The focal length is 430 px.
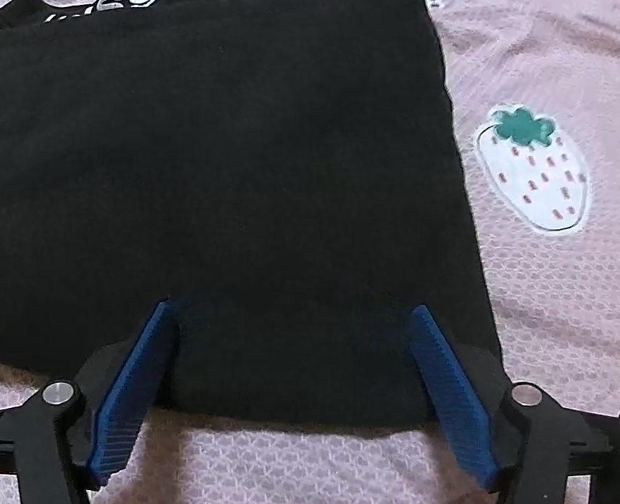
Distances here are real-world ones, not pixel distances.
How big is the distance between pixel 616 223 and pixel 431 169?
96 mm

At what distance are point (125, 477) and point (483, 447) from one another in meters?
0.10

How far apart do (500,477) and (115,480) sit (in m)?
0.10

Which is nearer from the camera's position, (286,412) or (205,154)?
(286,412)

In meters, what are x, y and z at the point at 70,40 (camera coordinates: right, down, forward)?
(-0.138, -0.118, 0.195)

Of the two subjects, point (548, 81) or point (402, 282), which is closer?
point (402, 282)

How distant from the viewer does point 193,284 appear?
5.05 inches

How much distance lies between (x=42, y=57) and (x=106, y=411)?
0.21 m

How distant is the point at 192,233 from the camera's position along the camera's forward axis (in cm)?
13.5

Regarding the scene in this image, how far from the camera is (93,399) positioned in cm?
7.6

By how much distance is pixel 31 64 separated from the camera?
18.5 centimetres

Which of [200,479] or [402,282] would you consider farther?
[402,282]

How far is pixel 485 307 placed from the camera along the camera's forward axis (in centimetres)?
13.0

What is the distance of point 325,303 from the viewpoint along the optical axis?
0.13m

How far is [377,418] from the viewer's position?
114 millimetres

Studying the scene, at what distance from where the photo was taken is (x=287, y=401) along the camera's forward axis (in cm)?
11.6

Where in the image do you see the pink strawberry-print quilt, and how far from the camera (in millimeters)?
[609,57], 213 millimeters

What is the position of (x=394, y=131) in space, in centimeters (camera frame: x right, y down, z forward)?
(3.3, -4.6, 15.8)
